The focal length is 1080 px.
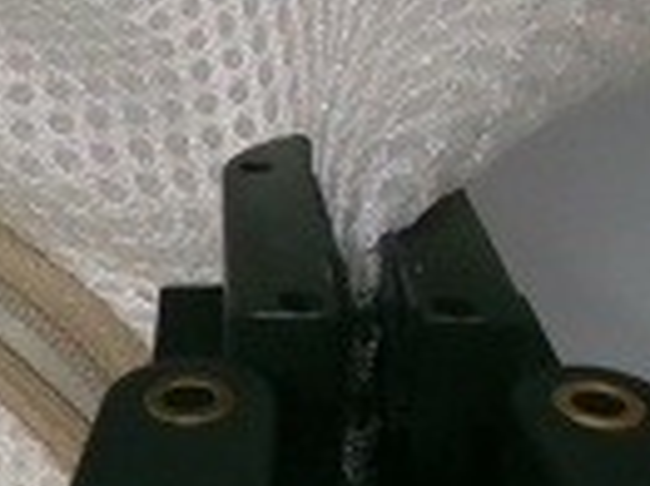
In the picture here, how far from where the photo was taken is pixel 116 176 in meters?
0.107

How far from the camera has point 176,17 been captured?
120 millimetres

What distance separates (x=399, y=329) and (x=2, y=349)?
0.041 metres

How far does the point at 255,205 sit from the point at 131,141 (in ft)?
0.075

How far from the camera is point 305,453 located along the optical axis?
0.262 ft

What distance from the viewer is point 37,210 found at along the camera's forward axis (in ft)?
0.349

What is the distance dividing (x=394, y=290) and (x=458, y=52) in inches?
1.00

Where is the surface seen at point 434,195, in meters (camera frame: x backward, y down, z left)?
(-0.096, -0.004, -0.009)

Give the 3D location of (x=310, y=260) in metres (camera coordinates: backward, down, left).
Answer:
(-0.084, 0.001, 0.001)

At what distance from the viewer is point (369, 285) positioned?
0.303 feet

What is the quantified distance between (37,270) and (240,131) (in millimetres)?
25

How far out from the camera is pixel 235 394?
0.070 meters

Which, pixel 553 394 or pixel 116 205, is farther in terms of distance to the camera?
pixel 116 205

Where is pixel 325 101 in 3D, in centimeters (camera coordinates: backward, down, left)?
(-10.4, -1.4, 0.0)

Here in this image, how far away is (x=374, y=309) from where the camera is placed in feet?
0.299

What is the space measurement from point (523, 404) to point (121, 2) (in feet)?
0.250

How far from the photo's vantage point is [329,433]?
8.0 centimetres

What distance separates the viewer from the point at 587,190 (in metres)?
0.184

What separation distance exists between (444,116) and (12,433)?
4.9cm
